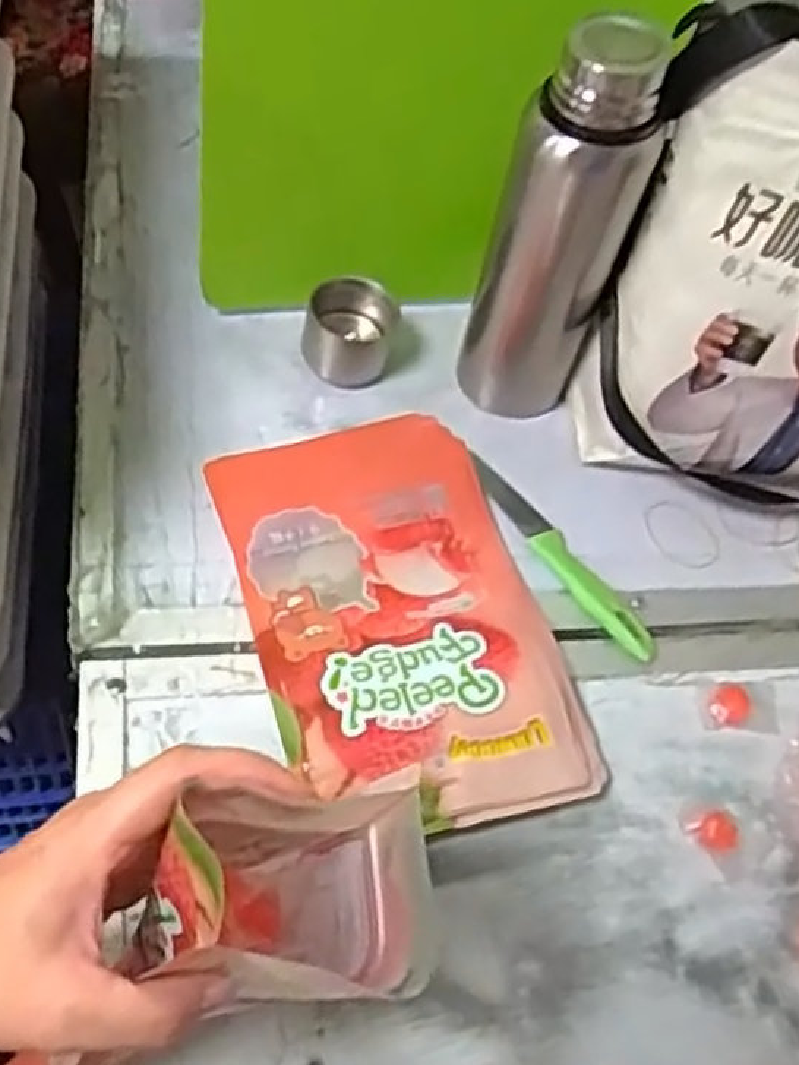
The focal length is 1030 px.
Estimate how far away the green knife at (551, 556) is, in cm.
66.3
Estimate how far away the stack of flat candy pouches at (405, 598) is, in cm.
61.2
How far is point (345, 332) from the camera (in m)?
0.697
